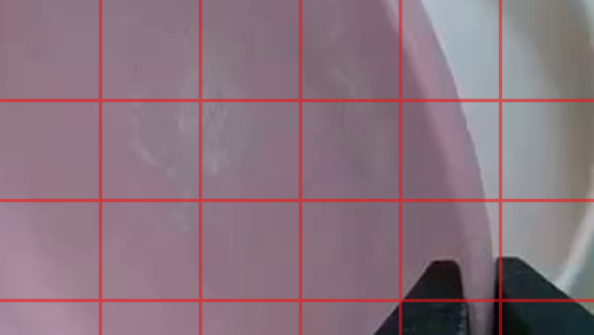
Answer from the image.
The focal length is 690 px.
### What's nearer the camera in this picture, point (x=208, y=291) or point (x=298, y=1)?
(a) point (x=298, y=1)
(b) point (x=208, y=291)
a

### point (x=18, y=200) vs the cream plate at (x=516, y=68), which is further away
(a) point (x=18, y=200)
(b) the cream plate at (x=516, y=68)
b

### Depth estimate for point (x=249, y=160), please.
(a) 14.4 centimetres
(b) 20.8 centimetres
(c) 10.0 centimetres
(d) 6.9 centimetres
a

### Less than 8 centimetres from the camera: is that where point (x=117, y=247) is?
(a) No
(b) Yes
a

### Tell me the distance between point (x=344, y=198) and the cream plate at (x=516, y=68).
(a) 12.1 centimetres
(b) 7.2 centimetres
a

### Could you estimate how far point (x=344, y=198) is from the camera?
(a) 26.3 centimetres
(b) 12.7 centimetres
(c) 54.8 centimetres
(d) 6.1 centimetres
b

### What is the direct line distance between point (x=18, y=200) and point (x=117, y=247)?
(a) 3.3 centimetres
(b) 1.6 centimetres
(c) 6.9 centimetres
a

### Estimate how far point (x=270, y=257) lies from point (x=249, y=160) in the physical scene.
2.1 centimetres

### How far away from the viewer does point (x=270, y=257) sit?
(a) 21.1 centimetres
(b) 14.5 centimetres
b

